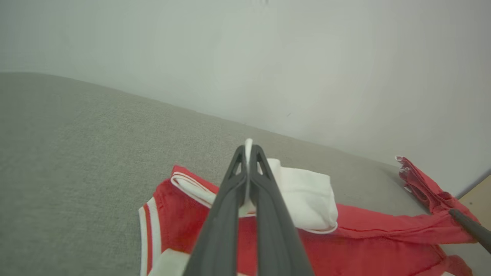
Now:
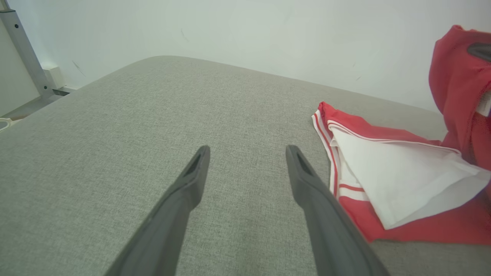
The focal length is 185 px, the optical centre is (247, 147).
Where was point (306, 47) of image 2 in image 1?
[236, 79]
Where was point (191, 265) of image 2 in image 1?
out of view
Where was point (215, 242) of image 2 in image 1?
out of view
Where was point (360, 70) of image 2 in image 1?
[289, 108]
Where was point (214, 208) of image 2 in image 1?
out of view
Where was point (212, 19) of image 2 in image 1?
[114, 27]
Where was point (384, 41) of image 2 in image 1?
[313, 83]
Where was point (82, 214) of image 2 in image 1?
out of view
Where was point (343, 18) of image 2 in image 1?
[275, 54]
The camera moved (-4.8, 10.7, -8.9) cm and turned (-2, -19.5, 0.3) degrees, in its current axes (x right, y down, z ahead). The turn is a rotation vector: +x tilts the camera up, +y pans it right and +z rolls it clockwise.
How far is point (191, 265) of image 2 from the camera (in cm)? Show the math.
Match in image 1: out of view, so can't triangulate
Estimated depth ≈ 14.2 cm
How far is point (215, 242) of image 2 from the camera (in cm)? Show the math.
Match in image 1: out of view, so can't triangulate
Estimated depth ≈ 15.3 cm
